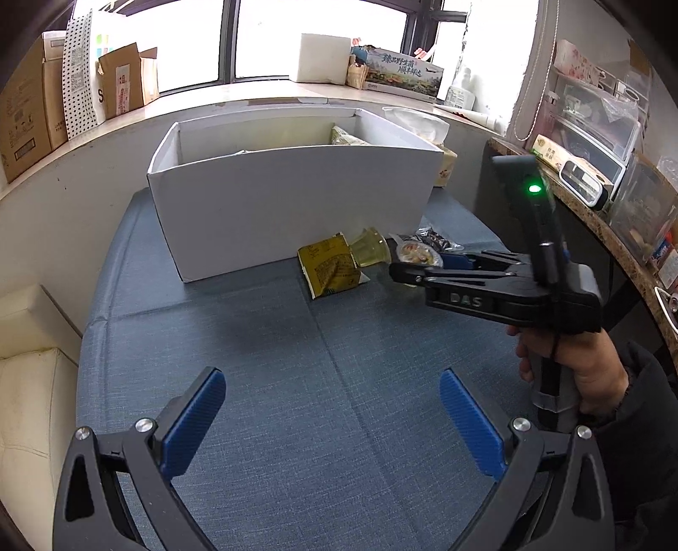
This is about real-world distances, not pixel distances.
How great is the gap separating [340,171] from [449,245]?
17.7 cm

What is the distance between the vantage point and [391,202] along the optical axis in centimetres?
26.5

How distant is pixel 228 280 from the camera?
240 mm

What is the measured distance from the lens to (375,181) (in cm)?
23.5

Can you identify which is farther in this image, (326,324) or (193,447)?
(326,324)

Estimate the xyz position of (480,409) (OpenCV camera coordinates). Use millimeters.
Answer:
(52, 41, 75)

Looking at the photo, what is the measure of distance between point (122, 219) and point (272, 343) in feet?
1.090

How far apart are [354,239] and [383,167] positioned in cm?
8.3

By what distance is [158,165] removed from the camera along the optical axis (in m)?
0.168

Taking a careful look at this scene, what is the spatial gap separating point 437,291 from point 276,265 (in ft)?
0.534

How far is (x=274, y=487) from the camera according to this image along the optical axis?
5.26 inches

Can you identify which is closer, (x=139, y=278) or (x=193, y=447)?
(x=193, y=447)

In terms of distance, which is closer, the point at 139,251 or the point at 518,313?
the point at 518,313

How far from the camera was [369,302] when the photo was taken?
244 millimetres

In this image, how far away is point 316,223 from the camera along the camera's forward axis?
24.7 cm

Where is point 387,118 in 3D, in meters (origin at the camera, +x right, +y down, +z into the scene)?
(0.090, -0.295, 0.360)

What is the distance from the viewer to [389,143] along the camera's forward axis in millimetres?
314
